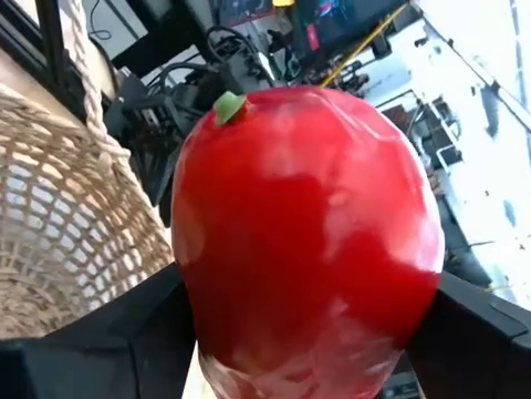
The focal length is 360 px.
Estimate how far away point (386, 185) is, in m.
0.069
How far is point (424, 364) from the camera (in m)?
0.084
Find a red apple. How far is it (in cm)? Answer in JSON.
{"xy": [308, 211], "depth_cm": 6.5}
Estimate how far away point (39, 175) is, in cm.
36.5
